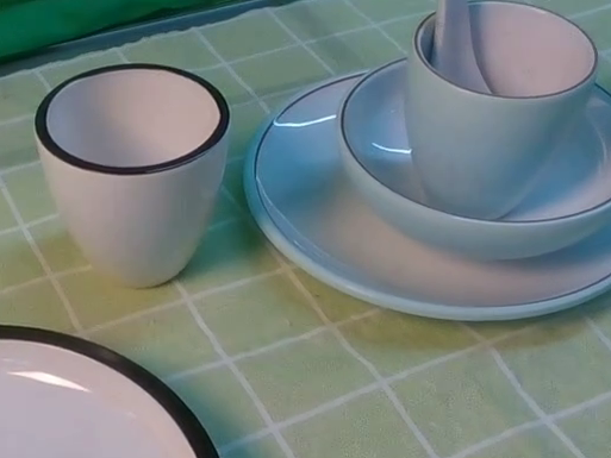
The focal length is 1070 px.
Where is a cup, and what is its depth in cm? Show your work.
Position in the image: (131, 123)
Opposite edges: (132, 64), (132, 287)
Span in the image = 287 - 64 = 223 px
Actual span ≈ 9.2 cm
Depth = focal length * actual span / span in the image = 1070 * 9.2 / 223 = 44.1 cm
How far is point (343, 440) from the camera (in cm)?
40.0
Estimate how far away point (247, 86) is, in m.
0.564
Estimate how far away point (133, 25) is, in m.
0.606
